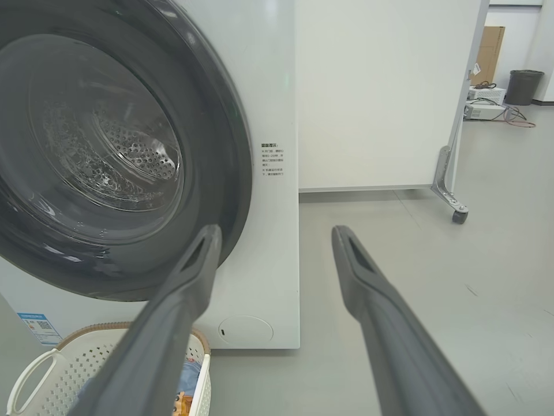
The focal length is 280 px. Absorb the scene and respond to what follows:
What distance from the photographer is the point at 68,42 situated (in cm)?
31.1

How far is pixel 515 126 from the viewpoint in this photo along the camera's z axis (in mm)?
1975

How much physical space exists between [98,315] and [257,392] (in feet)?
1.114

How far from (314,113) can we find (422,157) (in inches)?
16.87

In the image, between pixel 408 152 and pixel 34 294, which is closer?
pixel 34 294

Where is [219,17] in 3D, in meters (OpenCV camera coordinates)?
(-0.059, -0.193, 0.295)

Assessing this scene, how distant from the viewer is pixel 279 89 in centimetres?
32.8

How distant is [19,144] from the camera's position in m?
0.397

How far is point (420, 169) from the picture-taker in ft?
3.501

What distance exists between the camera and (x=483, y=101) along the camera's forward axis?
2.291 m

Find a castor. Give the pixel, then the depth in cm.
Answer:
(458, 214), 97.7 cm

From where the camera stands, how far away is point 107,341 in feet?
1.630

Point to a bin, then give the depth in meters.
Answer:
[524,86], 2.401 meters

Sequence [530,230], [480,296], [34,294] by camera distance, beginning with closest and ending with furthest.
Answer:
[34,294] < [480,296] < [530,230]

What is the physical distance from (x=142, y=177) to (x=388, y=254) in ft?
2.364

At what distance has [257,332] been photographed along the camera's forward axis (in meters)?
0.534

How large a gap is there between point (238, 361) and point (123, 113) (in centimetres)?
50.5

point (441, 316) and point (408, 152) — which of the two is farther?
point (408, 152)

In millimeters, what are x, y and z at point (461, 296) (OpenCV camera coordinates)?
(465, 221, 705)
